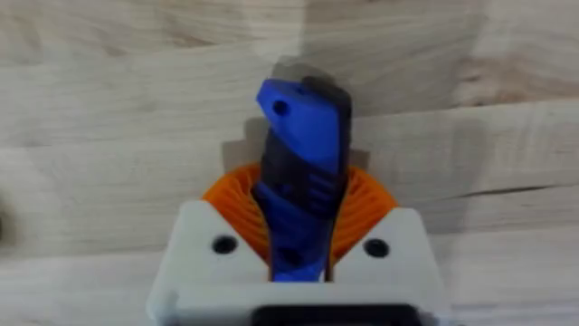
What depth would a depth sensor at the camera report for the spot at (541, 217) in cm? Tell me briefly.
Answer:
That's 21.3 cm.
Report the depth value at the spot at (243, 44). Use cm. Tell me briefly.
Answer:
Around 16.1 cm.
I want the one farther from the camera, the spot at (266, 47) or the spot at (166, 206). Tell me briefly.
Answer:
Looks like the spot at (166, 206).
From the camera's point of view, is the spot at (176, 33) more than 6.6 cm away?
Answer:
yes
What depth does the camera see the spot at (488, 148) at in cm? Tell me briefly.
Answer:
Around 18.7 cm.
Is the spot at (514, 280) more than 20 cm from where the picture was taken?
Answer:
yes
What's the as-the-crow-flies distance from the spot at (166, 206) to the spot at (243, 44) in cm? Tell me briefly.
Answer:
Roughly 11.9 cm in a straight line.
